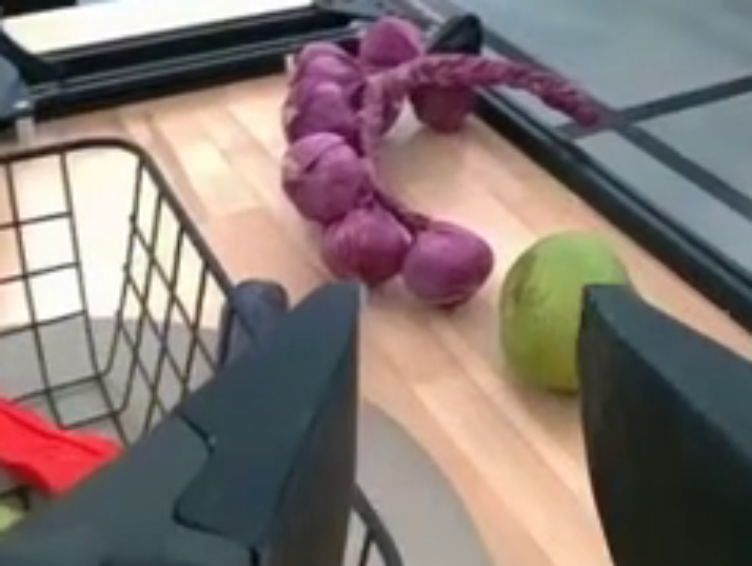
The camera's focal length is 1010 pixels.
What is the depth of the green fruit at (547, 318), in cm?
51.8
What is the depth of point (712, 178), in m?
2.47
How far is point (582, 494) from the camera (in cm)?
47.2
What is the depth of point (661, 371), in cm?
8.2
